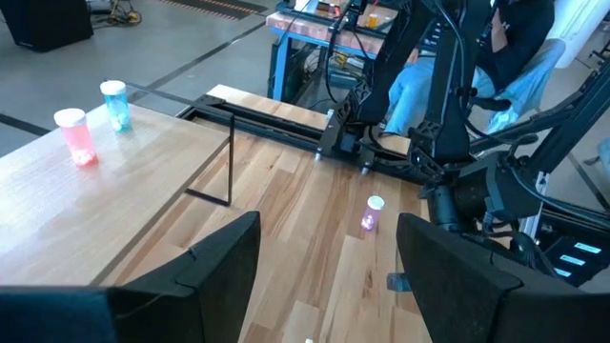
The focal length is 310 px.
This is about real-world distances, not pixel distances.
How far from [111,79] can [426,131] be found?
2791mm

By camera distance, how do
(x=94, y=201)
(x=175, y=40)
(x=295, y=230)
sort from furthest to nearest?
(x=175, y=40) > (x=295, y=230) > (x=94, y=201)

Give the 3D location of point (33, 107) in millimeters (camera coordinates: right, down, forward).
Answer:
(-1833, -449, 2049)

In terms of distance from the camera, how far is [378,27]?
163.5 centimetres

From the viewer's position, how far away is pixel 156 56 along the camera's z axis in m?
2.939

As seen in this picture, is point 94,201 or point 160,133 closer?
point 94,201

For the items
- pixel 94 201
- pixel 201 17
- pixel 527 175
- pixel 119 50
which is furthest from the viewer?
pixel 201 17

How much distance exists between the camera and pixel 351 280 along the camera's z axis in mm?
464

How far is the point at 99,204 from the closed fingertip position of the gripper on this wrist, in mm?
305

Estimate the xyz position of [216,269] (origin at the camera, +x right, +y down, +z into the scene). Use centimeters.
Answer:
(-1.9, 2.0, 6.5)

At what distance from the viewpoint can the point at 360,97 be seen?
0.622 metres

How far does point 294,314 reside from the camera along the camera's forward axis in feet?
1.347

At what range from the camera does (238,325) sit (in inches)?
3.25

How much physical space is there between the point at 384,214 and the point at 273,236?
0.219m

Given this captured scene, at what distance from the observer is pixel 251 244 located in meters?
0.090

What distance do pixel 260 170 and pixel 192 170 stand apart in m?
0.255

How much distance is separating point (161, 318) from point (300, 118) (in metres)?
0.773

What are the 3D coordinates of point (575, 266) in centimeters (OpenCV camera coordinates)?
(58.2, 20.0, 66.2)

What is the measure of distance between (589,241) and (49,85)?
310.9 cm

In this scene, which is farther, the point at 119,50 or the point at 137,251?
the point at 119,50

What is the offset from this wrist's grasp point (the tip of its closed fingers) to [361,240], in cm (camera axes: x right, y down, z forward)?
(8.3, 9.4, 41.6)

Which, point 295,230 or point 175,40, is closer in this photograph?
point 295,230

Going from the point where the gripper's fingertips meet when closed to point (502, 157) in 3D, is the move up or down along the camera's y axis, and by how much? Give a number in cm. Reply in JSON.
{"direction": "up", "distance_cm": 4.0}

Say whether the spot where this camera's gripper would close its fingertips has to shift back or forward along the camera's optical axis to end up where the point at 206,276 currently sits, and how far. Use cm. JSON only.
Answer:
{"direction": "back", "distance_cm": 4.8}

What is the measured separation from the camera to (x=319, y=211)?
56.2 cm

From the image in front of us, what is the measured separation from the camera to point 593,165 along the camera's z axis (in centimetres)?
278.2

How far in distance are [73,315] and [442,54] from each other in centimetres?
48.7
